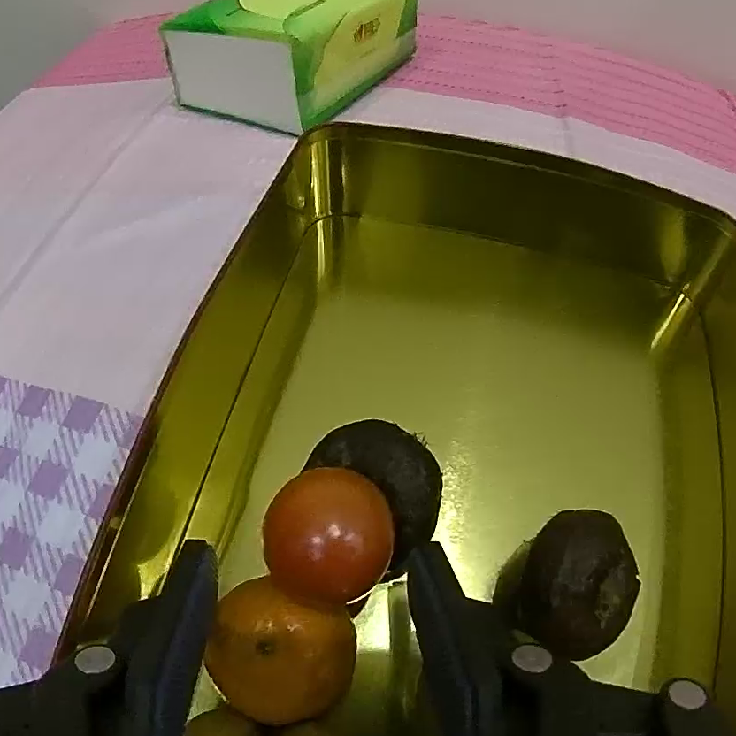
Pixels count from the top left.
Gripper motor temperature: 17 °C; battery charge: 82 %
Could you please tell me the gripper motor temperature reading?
17 °C
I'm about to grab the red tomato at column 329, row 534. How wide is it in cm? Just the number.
2.9
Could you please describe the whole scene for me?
A shiny gold-coloured metal tray sits on a table covered with a pink, white and purple checked cloth, and it holds a red tomato, an orange citrus fruit and two dark, roundish items. The two dark fingers of a gripper reach in from the bottom of the view, on either side of the tomato and the orange fruit. A green and white box stands on the cloth behind the tray.
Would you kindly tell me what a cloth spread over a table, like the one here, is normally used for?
It is normally used to protect and decorate the table's surface.
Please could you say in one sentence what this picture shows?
It shows a robot gripper reaching into a shiny gold-coloured tray of produce on a cloth-covered table.
